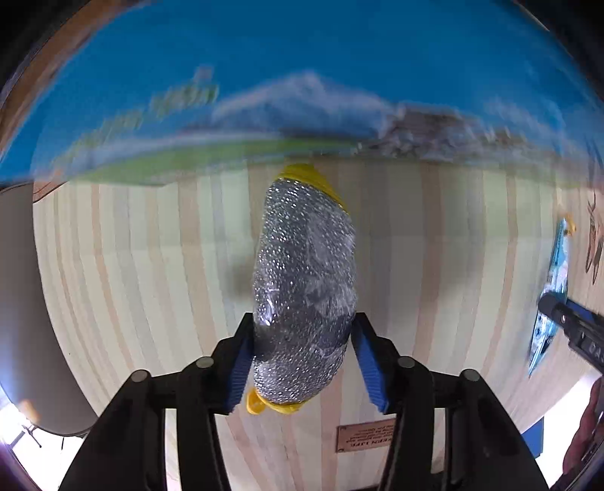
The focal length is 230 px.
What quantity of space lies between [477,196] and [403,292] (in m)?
0.079

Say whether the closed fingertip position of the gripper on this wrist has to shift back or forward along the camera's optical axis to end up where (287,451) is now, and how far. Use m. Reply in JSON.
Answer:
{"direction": "forward", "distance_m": 0.024}

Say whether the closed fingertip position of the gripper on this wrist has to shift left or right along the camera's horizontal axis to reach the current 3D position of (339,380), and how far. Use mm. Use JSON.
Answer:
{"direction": "right", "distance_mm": 24}

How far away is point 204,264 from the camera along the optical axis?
0.410 ft

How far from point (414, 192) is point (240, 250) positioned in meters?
0.101

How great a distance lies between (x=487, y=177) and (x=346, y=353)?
0.493 ft

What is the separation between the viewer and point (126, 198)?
0.119 m

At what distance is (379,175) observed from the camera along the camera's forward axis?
114mm

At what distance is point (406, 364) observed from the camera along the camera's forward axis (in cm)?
7.6

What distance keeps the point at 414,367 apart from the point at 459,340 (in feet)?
0.302

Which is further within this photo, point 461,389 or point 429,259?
point 429,259

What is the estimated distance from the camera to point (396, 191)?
0.115m

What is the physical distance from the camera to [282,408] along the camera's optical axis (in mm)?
107

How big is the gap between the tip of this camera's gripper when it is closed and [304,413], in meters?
0.084

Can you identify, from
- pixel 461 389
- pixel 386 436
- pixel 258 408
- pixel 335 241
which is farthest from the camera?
pixel 386 436

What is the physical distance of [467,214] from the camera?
0.115 m

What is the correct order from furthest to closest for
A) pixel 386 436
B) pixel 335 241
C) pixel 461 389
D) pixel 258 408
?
1. pixel 386 436
2. pixel 258 408
3. pixel 335 241
4. pixel 461 389

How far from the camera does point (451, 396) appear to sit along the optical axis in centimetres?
6.1

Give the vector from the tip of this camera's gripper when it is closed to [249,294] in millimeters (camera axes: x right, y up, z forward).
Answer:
(-31, 13, -3)

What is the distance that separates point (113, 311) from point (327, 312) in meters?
0.167

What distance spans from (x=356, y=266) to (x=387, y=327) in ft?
0.145

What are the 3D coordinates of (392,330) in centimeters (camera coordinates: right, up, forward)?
(5.4, -4.5, 12.9)

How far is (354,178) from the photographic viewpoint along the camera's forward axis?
0.115m

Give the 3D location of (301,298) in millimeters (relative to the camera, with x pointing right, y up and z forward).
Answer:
(-1, -18, 98)

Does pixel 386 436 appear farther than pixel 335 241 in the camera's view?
Yes

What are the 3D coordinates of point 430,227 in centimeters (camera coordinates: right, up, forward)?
(7.2, 1.6, 11.7)

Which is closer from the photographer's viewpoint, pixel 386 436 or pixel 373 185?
pixel 373 185
